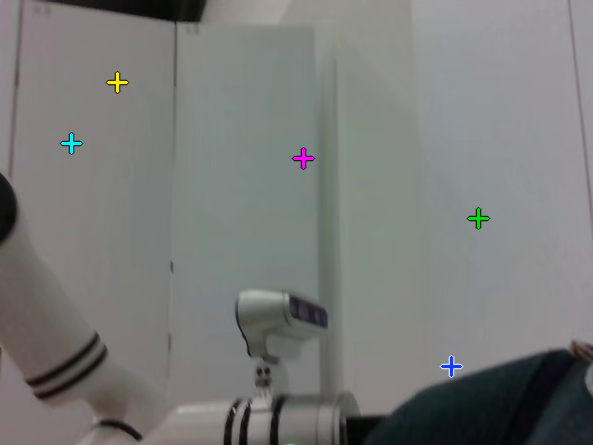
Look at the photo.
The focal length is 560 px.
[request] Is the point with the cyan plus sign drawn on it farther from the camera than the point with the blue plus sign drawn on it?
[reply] yes
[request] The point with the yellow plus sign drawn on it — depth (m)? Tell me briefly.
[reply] Its depth is about 1.30 m.
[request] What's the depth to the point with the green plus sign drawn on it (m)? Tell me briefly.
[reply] 0.87 m.
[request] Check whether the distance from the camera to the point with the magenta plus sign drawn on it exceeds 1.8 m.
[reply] no
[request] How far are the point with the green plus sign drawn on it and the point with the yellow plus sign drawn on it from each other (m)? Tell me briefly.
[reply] I get 0.88 m.
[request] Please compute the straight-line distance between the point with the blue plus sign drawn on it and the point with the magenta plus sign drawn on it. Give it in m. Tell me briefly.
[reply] approx 0.63 m
